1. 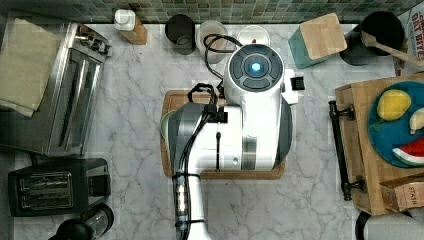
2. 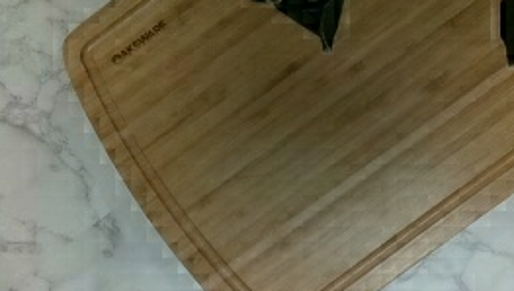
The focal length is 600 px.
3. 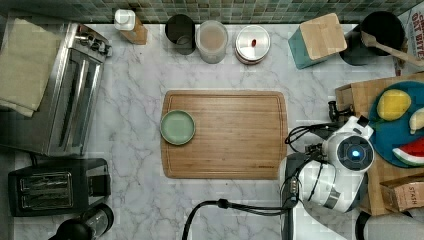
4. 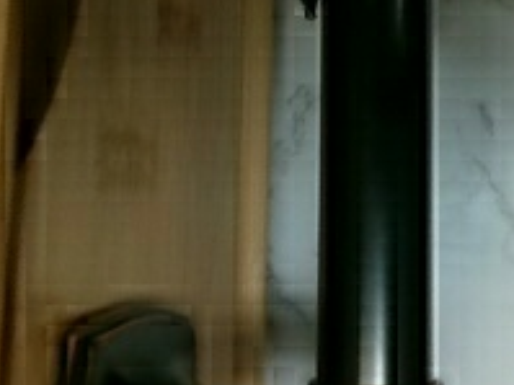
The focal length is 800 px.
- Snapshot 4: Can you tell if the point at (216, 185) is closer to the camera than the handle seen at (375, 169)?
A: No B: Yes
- A
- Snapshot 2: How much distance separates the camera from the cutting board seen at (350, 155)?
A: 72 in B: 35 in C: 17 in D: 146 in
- C
